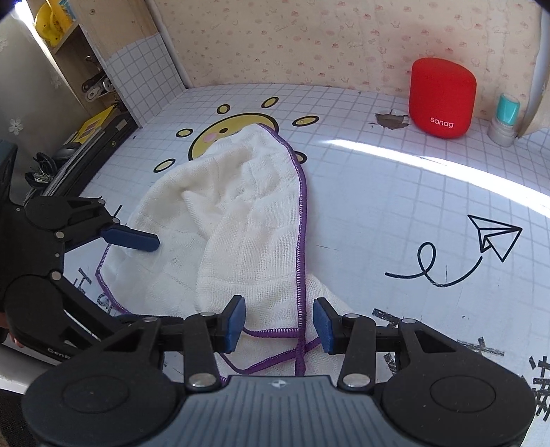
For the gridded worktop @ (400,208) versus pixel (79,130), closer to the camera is the gridded worktop @ (400,208).
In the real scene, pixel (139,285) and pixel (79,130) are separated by 50.0 cm, point to point.
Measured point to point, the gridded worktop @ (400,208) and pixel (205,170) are 18.1 cm apart.
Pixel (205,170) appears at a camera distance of 24.6 cm.
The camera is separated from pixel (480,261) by 15.7 cm.
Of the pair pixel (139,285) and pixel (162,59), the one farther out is pixel (162,59).
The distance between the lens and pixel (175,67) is 44.4 cm.
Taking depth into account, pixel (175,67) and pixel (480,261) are 58.0 cm apart.
